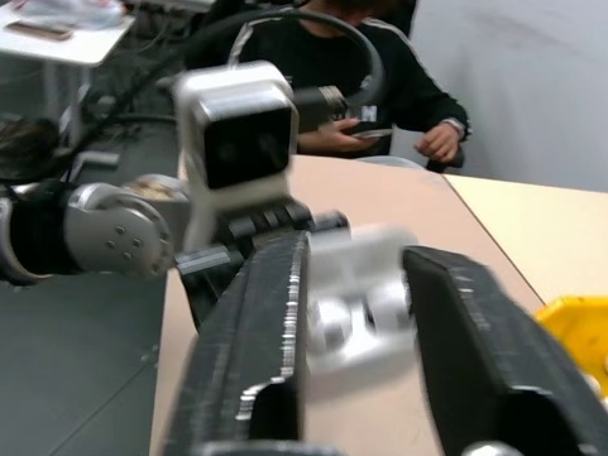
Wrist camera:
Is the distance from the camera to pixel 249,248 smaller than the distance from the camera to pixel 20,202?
yes
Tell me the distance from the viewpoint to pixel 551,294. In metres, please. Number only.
0.534
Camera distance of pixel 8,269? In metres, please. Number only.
0.319
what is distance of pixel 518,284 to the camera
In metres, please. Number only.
0.543
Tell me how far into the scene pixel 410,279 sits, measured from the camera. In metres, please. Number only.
0.090
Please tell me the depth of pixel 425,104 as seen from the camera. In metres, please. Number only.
1.138
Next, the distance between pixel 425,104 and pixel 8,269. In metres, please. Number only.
0.993
